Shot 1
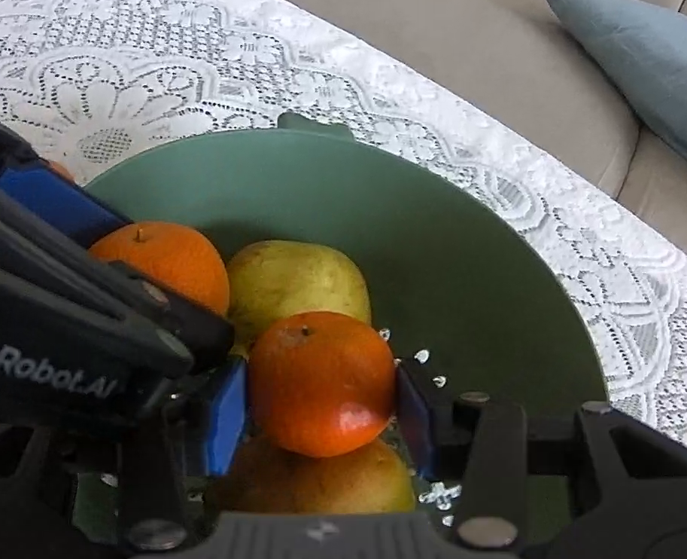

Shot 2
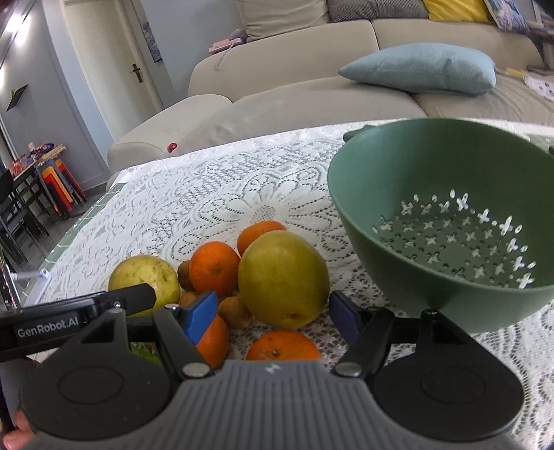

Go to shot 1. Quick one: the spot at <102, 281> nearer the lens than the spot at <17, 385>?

No.

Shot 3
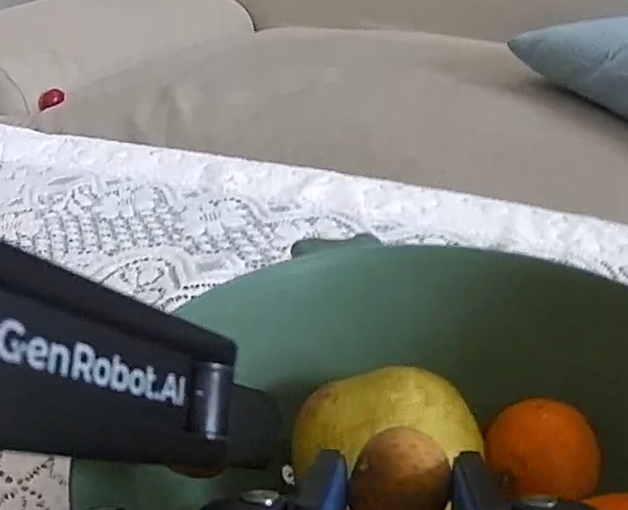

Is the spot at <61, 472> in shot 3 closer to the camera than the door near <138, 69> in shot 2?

Yes.

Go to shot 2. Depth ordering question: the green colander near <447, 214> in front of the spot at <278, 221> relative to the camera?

Yes.

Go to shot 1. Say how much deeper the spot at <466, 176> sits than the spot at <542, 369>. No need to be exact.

Roughly 0.19 m.

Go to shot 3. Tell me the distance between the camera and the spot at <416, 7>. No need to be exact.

Roughly 1.18 m.

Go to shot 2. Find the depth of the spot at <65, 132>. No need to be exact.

Roughly 1.74 m.

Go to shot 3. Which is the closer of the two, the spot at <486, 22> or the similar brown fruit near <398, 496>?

The similar brown fruit near <398, 496>.

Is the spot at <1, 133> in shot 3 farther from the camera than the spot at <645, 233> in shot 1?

Yes.

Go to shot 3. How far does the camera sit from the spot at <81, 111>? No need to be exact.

Roughly 0.76 m.

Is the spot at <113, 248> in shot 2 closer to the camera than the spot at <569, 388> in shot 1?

No.

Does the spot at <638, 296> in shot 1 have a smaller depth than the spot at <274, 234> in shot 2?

No.

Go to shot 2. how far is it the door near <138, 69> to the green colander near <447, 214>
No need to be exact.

Roughly 3.15 m.

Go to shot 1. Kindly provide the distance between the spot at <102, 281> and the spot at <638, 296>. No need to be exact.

Roughly 0.37 m.

